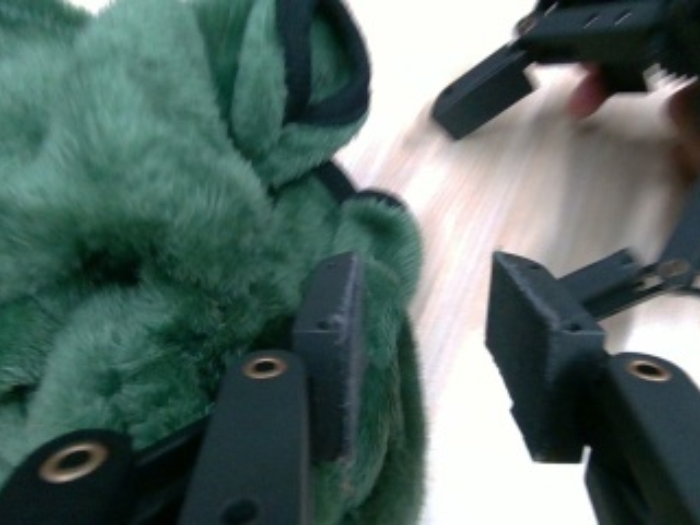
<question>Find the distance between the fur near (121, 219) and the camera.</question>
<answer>115mm</answer>
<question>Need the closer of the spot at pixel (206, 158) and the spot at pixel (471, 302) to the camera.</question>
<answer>The spot at pixel (206, 158)</answer>
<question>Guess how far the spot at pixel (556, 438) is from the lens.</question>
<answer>76mm</answer>
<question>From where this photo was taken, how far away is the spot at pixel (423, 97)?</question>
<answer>222mm</answer>
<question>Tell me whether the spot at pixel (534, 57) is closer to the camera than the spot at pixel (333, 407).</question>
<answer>Nope</answer>
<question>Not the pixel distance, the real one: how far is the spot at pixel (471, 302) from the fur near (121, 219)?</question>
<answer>116mm</answer>
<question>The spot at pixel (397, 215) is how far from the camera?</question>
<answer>153mm</answer>
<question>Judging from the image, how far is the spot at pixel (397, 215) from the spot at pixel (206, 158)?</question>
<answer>60mm</answer>
